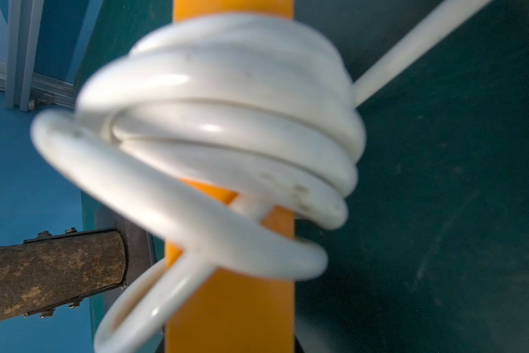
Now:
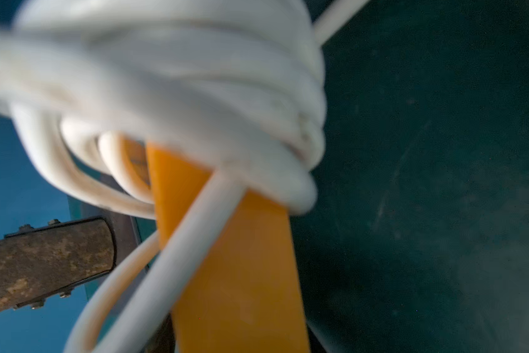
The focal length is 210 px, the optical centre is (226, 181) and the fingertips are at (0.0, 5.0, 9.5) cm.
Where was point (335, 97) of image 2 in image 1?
[377, 154]
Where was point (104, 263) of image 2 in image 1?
[115, 277]
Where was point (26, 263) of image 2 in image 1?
[42, 271]
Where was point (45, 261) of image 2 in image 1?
[60, 270]
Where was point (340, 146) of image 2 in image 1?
[377, 201]
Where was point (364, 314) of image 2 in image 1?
out of view
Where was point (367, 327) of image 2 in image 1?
out of view
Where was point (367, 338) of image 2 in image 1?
out of view
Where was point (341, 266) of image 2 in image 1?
[373, 323]
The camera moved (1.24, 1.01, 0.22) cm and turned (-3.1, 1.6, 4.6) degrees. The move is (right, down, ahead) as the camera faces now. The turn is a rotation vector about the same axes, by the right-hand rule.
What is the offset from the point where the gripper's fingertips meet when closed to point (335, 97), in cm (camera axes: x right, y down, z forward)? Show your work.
Same point in image 1: (377, 154)
Lens distortion: small, but non-square pixels can throw off triangulation
Depth by eye ≈ 7.6 cm
Right of the camera ≈ 4.0 cm
Down from the camera ≈ -2.9 cm
From the fingertips = (right, down, depth) - fingertips = (4.0, -2.9, 7.6) - (0.0, 5.0, 9.5) = (4.0, -7.9, -1.9) cm
Is that point where the fingertips would close? no
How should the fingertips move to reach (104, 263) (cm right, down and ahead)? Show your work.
Same point in image 1: (115, 277)
Lens distortion: small, but non-square pixels can throw off triangulation
Depth by eye ≈ 20.8 cm
Right of the camera ≈ -12.1 cm
Down from the camera ≈ 7.6 cm
From the fingertips = (right, down, depth) - fingertips = (-12.1, 7.6, 20.8) - (0.0, 5.0, 9.5) = (-12.1, 2.6, 11.3) cm
Is that point where the fingertips would close? no
